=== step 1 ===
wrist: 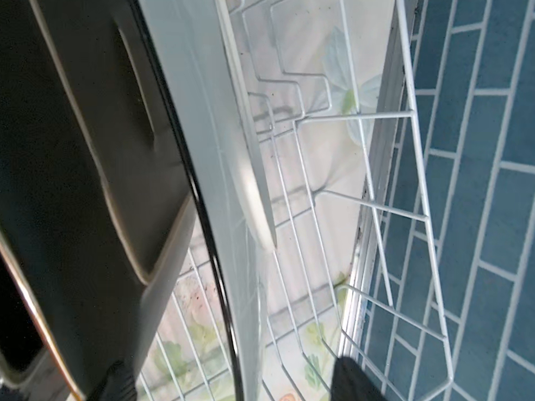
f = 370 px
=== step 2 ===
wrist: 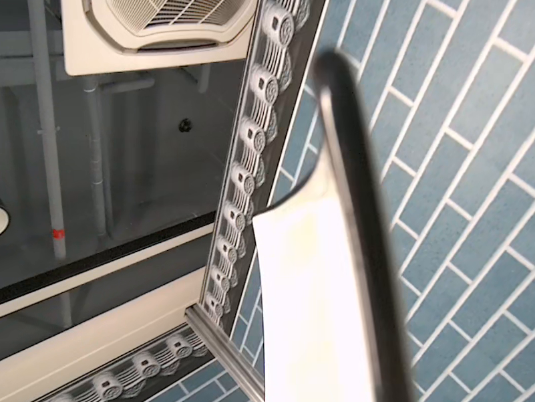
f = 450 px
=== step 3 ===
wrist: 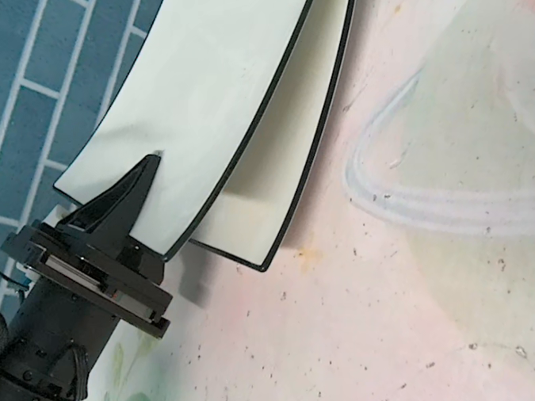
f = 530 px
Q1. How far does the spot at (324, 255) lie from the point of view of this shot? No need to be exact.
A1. Around 307 mm.

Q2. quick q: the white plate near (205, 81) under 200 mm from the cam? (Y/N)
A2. N.

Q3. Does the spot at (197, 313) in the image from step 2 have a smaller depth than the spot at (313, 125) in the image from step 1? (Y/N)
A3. N.

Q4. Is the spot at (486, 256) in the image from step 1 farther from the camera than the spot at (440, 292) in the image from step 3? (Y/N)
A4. Y.

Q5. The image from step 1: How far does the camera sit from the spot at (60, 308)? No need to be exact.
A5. Around 105 mm.

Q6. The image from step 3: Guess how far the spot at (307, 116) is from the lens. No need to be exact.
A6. Around 346 mm.

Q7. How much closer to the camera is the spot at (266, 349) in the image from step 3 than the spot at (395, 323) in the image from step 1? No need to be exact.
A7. 155 mm.

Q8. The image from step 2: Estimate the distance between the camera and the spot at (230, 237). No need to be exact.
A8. Around 858 mm.

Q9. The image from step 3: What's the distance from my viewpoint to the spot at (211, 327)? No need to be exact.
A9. Around 384 mm.

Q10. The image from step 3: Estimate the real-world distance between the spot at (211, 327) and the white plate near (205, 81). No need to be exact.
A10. Around 164 mm.

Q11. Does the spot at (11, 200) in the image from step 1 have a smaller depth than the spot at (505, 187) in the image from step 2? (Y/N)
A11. Y.

